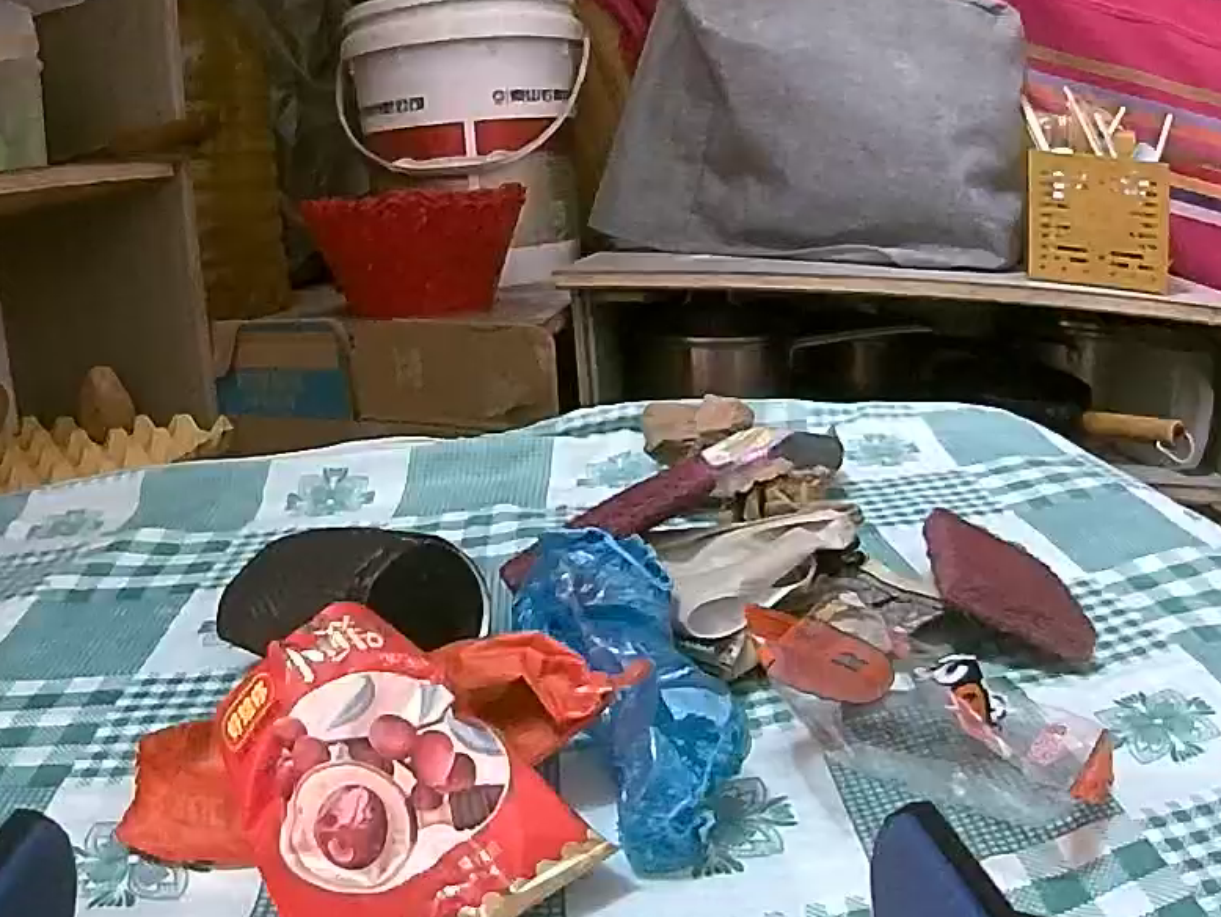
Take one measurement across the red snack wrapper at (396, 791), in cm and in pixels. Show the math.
Physical span: about 6.9 cm
Opposite edges: (276, 908), (475, 716)
Apparent span = sqrt((475 - 276)^2 + (908 - 716)^2) = 277 px
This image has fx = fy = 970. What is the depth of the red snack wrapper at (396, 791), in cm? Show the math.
Depth = focal length * physical span / apparent span = 970 * 6.9 / 277 = 24.2 cm
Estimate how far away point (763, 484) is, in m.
0.368
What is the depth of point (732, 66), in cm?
90.0
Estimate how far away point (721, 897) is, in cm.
22.5
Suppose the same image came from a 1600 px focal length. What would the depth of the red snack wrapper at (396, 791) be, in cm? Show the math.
Depth = focal length * physical span / apparent span = 1600 * 6.9 / 277 = 39.9 cm
